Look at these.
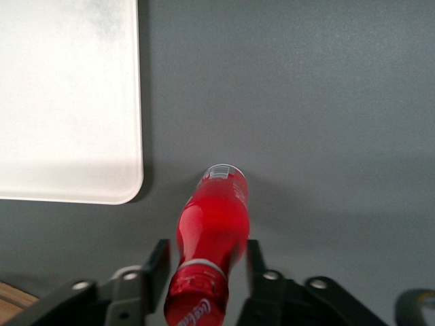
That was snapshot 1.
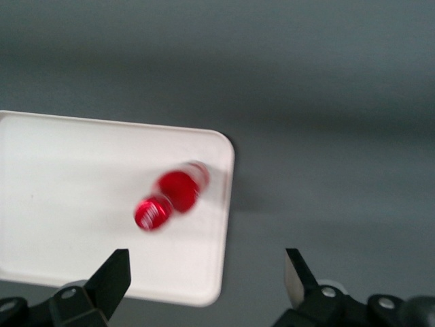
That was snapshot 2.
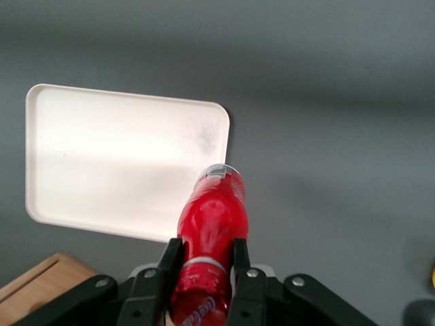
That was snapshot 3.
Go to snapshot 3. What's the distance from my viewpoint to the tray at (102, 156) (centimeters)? Roughly 49.9 cm from the viewpoint.
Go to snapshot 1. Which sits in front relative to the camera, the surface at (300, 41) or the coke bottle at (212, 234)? The coke bottle at (212, 234) is in front.
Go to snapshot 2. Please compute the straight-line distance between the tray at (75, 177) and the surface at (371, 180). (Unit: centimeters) Looks like 44.6 cm.
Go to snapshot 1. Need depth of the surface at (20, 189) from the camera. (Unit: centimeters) Depth: 30.4 cm.
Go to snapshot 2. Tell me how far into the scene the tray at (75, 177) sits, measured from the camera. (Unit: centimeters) Its depth is about 40.3 cm.
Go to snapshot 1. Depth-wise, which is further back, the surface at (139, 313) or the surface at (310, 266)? The surface at (310, 266) is further away.
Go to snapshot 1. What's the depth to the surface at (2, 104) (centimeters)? Around 28.4 cm.
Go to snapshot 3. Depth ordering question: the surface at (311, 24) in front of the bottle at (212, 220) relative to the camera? No.
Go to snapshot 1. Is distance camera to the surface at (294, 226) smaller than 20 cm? No.
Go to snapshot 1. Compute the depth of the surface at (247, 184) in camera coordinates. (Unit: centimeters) 28.8 cm from the camera.
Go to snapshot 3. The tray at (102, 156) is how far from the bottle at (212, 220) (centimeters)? About 41.0 cm, straight-line.
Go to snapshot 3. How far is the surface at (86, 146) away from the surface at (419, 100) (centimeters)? It comes to 60.3 cm.
